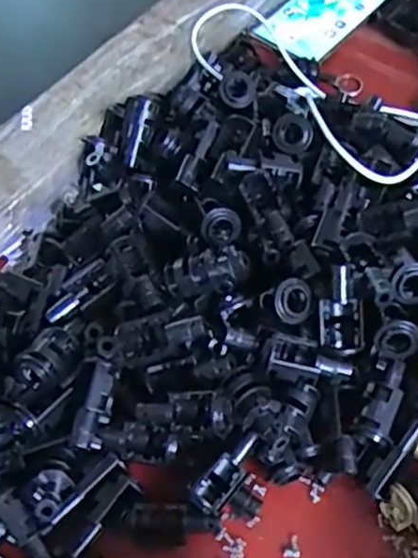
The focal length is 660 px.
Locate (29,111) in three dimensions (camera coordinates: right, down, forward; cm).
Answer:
(-14.1, -13.2, 53.3)

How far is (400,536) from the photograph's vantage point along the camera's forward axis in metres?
0.385

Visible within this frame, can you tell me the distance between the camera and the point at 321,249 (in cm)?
42.0

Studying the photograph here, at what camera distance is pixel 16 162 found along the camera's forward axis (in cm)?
50.8

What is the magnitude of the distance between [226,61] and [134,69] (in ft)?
0.291

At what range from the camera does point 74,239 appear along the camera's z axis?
451mm

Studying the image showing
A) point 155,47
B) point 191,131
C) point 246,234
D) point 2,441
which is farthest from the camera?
point 155,47

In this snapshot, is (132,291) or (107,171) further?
(107,171)

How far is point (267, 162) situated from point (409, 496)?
227mm

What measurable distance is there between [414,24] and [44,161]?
1.177ft

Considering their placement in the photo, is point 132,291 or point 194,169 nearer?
point 132,291

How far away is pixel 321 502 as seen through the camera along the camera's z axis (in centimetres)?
39.9

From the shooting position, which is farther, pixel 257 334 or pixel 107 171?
pixel 107 171

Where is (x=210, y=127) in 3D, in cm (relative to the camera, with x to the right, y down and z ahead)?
(0.2, -10.7, 46.7)

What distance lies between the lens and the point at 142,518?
38.3cm

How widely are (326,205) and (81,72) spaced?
0.820 feet

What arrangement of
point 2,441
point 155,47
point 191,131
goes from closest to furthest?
1. point 2,441
2. point 191,131
3. point 155,47

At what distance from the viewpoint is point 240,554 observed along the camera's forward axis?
0.383m

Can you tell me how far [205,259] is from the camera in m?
0.403

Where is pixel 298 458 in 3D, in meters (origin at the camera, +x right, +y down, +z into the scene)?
(0.054, 0.109, 0.396)

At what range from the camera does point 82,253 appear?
1.486ft

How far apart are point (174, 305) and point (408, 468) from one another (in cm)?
17.7

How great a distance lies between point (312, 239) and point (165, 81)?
0.716 feet
